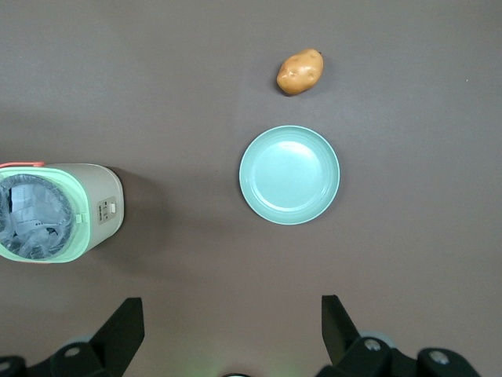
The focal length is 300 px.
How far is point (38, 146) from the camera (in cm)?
64.3
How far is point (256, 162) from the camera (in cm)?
61.1
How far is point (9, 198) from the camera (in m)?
0.492
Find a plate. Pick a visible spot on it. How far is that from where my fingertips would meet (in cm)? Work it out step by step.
Where the fingertips would meet: pixel (235, 293), depth ≈ 15.5 cm
Plate: pixel (290, 169), depth ≈ 61.1 cm
Ahead = object depth - fingertip depth = 61.1 - 15.5 = 45.6 cm
Right of the fingertips ≈ 8.2 cm
Down from the fingertips ≈ -9.3 cm
Distance = √(ahead² + right² + down²) = √(45.6² + 8.2² + (-9.3)²) = 47.3 cm
